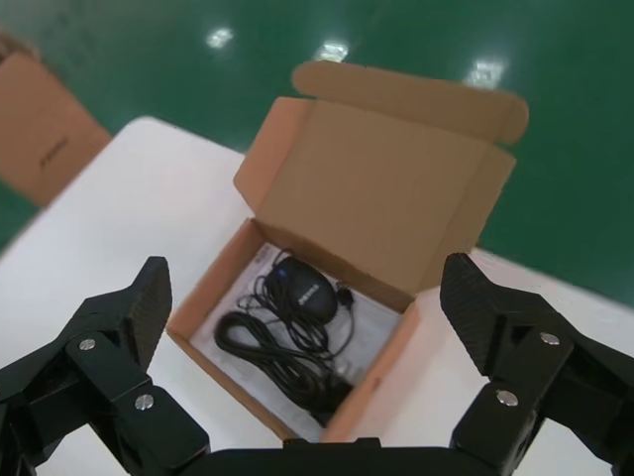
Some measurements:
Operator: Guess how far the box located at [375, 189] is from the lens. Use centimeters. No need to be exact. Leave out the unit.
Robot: 48
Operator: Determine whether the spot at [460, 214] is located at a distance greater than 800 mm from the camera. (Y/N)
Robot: N
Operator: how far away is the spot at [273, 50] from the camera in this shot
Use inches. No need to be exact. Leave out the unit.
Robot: 77
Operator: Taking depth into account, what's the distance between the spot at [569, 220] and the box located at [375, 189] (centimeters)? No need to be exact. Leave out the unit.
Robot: 105
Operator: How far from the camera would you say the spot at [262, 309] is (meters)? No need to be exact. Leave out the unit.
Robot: 0.53
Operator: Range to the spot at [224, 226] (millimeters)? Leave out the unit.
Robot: 620
